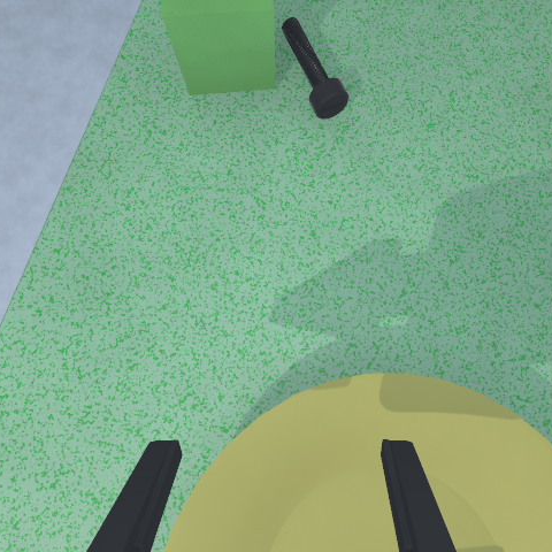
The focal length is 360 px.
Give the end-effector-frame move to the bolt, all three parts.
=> right: 0.016 metres, up: 0.096 metres, forward: 0.129 metres
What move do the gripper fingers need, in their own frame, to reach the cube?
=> left: 0.032 metres, up: 0.114 metres, forward: 0.124 metres
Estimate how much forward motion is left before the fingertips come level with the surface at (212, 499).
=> 0.006 metres
